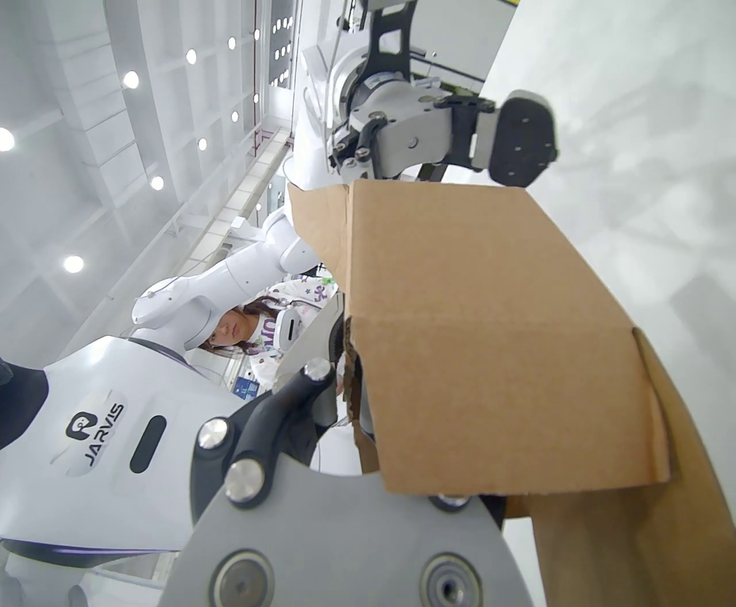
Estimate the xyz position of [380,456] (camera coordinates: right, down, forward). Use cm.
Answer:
(0.4, 3.7, 5.7)

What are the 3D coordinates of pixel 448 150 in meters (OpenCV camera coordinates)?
(0.065, -0.104, 0.210)

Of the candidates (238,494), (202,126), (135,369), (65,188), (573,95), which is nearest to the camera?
(238,494)

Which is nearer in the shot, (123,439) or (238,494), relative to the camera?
(238,494)

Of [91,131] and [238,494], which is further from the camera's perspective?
[91,131]

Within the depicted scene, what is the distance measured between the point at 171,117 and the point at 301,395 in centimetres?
599.1

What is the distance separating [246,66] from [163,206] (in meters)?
3.511

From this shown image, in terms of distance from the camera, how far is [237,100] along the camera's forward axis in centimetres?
559.6

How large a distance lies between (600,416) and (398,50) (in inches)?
11.21

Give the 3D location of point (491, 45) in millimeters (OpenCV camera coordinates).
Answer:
(522, -981, 1070)

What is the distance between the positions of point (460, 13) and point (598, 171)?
1.324 meters

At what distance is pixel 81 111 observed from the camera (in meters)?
3.319

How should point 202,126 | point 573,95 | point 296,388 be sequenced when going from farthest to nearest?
point 202,126 → point 573,95 → point 296,388

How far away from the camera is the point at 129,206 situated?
164.06 inches

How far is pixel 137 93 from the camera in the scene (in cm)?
390.0

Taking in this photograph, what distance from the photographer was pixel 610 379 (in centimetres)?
6.3

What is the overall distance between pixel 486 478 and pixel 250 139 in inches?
298.72

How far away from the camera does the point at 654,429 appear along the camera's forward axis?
56 millimetres

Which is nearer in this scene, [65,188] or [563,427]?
[563,427]

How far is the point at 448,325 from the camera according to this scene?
7.1 centimetres

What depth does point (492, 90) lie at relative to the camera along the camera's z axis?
0.414 m

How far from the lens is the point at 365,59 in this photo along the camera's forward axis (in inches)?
9.03

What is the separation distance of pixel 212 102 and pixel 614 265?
670.5 centimetres
